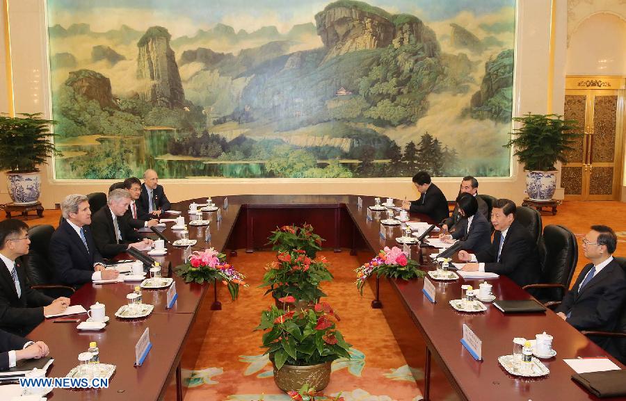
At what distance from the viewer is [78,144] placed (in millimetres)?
10266

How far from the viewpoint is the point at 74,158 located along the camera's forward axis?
1030cm

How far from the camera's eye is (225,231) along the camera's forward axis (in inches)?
217

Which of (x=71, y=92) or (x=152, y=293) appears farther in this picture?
(x=71, y=92)

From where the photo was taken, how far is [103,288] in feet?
11.9

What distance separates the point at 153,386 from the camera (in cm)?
229

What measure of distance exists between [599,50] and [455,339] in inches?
401

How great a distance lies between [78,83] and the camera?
10125 mm

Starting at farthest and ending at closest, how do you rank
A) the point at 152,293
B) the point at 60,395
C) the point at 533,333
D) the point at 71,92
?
1. the point at 71,92
2. the point at 152,293
3. the point at 533,333
4. the point at 60,395

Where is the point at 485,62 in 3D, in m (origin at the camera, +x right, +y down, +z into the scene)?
(2.99, -2.39, 10.30)

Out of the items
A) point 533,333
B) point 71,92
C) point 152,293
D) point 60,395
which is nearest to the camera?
point 60,395

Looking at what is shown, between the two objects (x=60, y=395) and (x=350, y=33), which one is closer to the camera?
(x=60, y=395)

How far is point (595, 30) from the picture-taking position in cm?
1109

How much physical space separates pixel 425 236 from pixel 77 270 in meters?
2.63

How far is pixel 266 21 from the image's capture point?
33.4 ft

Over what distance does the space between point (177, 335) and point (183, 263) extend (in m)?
1.34

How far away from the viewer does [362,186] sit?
410 inches

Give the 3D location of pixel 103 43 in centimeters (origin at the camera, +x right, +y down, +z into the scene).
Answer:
(-356, -267, 1008)

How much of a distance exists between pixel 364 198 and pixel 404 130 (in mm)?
3173

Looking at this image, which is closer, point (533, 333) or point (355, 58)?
point (533, 333)

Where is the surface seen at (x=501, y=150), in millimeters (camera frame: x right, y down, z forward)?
(3326, -885, 10508)

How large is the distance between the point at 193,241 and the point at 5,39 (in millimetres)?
7350

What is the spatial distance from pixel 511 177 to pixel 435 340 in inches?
328
